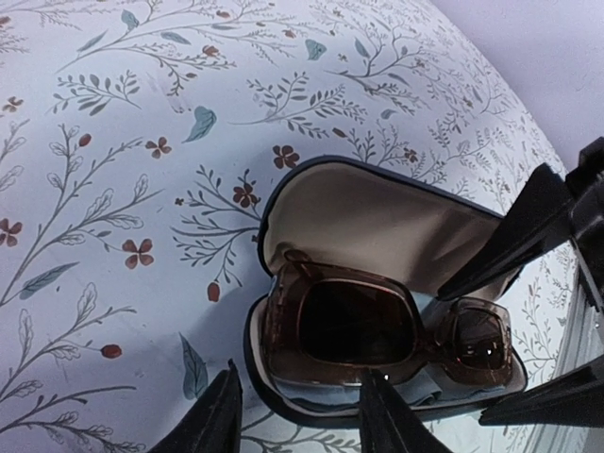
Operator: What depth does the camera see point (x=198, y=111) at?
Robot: Estimated at 16.3 cm.
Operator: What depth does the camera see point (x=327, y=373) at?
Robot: Estimated at 10.1 cm.
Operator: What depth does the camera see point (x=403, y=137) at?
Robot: Estimated at 23.1 cm.
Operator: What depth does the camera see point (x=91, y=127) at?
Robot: Estimated at 13.3 cm.
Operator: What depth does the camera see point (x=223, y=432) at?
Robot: Estimated at 7.4 cm.
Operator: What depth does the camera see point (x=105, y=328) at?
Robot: Estimated at 10.5 cm.
